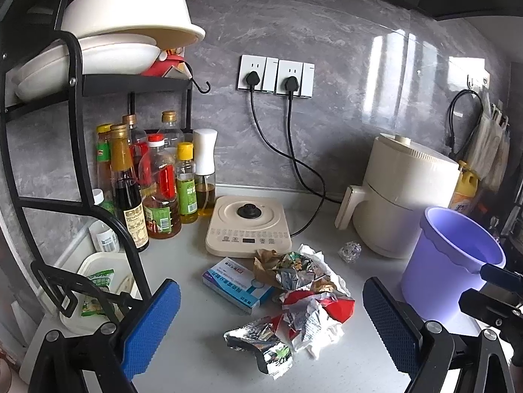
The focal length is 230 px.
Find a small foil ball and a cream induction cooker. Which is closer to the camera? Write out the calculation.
Small foil ball: at (350, 252), depth ≈ 44.3 cm
Cream induction cooker: at (248, 225), depth ≈ 49.8 cm
Depths: 44.3 < 49.8
Closer: small foil ball
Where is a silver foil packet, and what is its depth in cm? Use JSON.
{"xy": [263, 345], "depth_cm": 24.2}
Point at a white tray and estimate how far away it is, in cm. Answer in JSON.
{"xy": [122, 265], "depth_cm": 35.5}
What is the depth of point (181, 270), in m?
0.40
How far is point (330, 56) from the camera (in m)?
0.45
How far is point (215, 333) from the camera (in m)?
0.30
